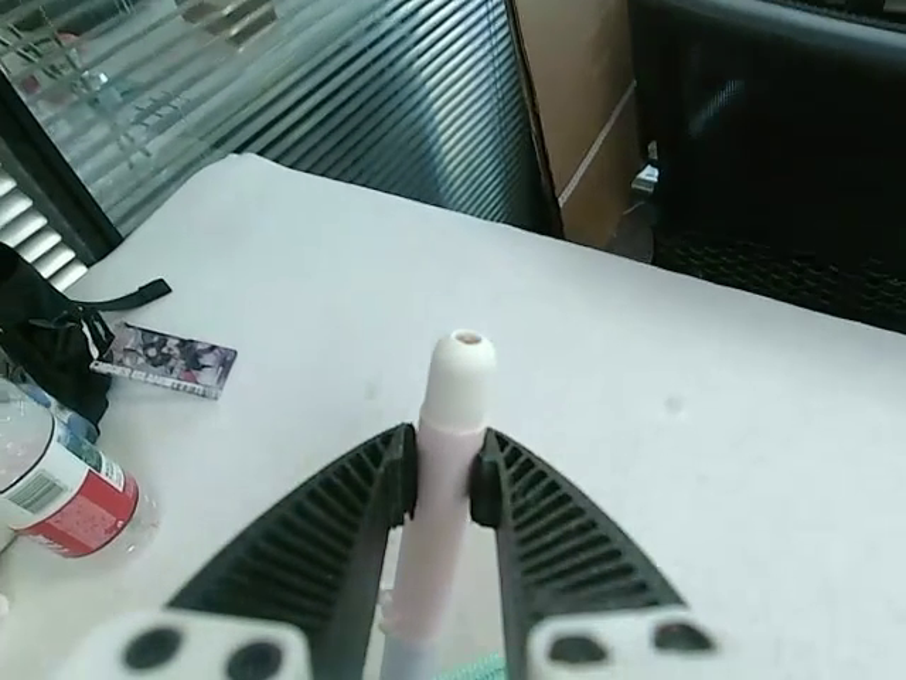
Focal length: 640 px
> depth from camera for the white pen
Give it in m.
0.13 metres.
> What distance separates the white pen located at (456, 398) from the small card located at (171, 359) in m?
0.43 metres.
> Distance of the small card from the lens in m?
0.50 metres.
> Camera-to-bottle range in m?
0.36 metres.
> What's the real length of the small card, longest dimension in m?
0.09 metres.
